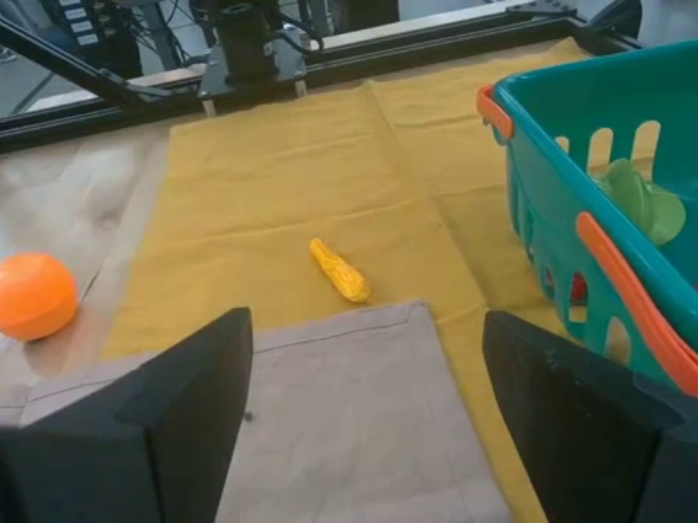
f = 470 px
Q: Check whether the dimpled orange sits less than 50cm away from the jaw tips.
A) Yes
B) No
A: A)
